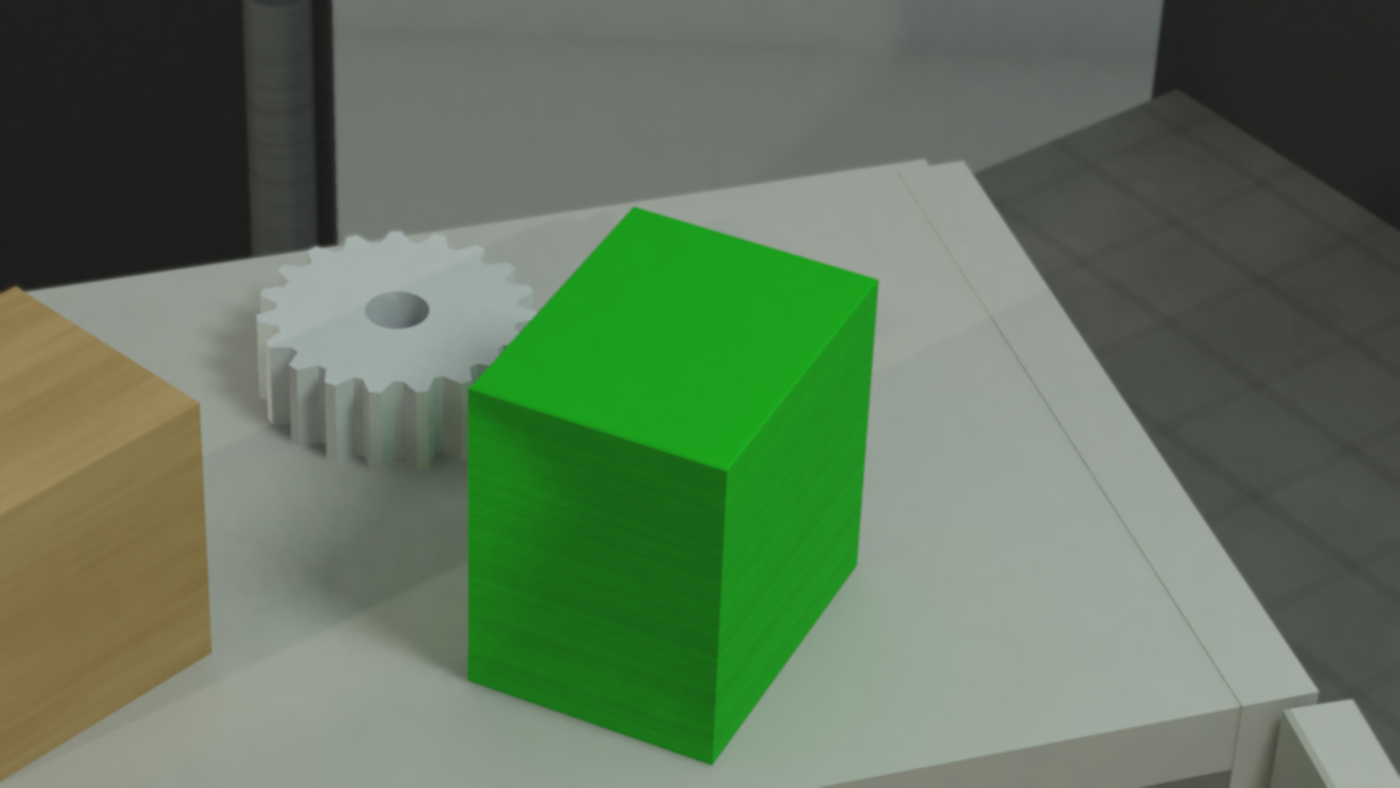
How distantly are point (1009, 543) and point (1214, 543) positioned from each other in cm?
4.0

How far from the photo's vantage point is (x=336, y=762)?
714 millimetres

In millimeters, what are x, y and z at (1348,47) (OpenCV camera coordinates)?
(216, -115, 1324)

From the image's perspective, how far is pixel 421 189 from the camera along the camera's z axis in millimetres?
2963

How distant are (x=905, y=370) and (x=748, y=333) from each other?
113mm

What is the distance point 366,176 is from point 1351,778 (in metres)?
2.29

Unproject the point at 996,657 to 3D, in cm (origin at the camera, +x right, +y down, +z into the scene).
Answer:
(5.6, 4.9, 74.5)

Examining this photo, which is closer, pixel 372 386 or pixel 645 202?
pixel 372 386

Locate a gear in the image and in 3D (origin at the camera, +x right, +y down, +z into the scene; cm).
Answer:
(385, 345), at (-6.2, -1.0, 78.5)

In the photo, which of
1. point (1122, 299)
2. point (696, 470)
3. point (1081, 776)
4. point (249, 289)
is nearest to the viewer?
point (696, 470)

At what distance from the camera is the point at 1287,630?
1.16 m

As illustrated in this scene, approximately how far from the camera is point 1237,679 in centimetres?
74.1

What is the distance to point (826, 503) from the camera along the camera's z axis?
73.5cm

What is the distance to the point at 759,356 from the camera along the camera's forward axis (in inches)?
27.70

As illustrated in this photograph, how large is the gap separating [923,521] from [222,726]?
14.6 cm

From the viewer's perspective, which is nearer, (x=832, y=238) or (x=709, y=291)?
(x=709, y=291)

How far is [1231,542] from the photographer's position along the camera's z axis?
3.925 ft

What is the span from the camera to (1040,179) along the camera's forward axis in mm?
1353
